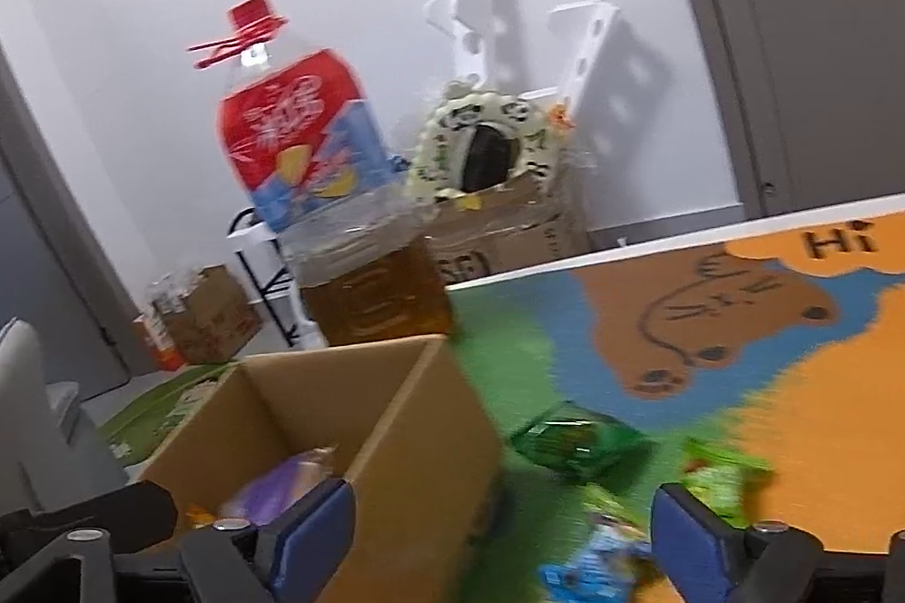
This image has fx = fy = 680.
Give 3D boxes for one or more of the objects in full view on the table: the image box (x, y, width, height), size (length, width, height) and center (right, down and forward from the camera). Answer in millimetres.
1. dark green snack packet: [509, 401, 137, 79], [57, 35, 32], [64, 75, 338] mm

